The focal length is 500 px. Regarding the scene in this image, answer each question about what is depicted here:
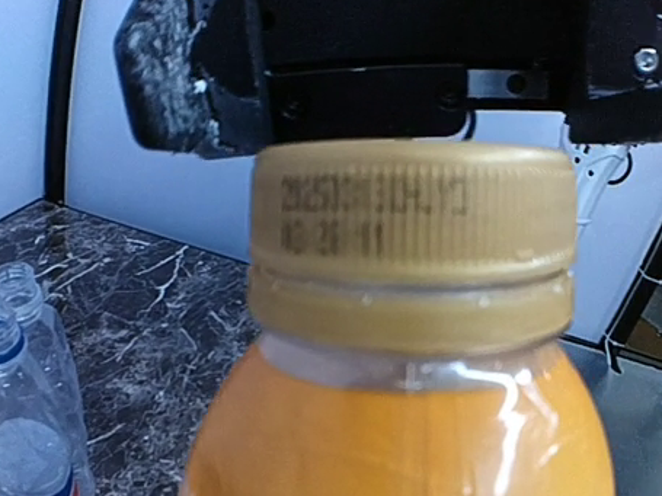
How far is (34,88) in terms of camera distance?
0.704 metres

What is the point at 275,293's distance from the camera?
5.9 centimetres

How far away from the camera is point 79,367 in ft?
1.518

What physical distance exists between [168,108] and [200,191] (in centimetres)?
75.3

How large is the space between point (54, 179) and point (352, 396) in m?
0.925

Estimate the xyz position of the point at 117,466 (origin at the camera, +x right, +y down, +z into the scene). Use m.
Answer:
(-0.187, 0.182, 0.373)

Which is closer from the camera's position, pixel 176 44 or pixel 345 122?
pixel 176 44

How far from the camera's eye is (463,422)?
0.053 meters

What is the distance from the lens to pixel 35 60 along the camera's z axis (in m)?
0.683

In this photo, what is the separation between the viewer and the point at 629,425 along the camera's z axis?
57.2cm

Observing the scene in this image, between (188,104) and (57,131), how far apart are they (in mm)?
868

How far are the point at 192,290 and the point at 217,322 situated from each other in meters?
0.075

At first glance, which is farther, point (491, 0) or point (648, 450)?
point (648, 450)

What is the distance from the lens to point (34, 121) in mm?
734

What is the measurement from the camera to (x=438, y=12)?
11.7cm

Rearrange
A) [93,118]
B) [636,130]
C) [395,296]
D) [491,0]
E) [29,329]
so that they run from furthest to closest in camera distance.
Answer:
1. [93,118]
2. [29,329]
3. [491,0]
4. [636,130]
5. [395,296]

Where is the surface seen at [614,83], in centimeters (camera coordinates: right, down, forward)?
(6.2, -3.8, 9.5)

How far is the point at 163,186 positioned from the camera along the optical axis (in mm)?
802

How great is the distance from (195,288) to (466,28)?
577mm

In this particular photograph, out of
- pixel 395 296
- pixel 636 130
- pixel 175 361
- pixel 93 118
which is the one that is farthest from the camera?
pixel 93 118

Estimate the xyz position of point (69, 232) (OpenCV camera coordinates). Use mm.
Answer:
(-401, -30, 696)

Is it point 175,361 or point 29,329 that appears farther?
point 175,361

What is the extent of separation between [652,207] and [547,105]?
675mm
